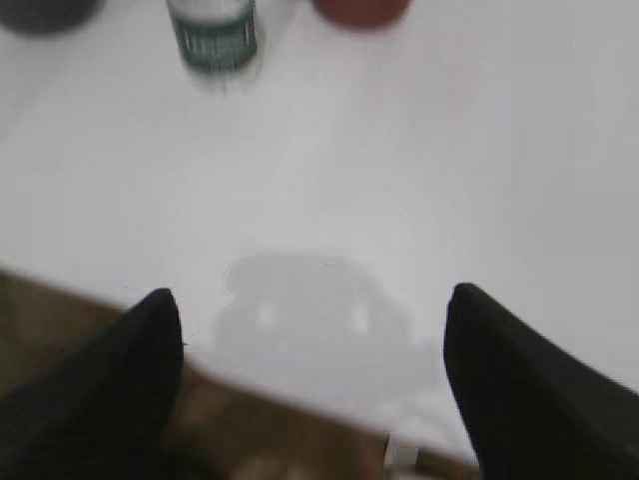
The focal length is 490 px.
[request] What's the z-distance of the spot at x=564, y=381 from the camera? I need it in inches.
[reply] 3 in
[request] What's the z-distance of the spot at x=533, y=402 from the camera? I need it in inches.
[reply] 3 in
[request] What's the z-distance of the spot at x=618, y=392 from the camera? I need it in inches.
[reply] 3 in
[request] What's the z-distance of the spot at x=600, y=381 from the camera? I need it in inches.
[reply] 3 in
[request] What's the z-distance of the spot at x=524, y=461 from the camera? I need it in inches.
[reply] 3 in
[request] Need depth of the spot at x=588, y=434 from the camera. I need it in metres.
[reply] 0.06 m
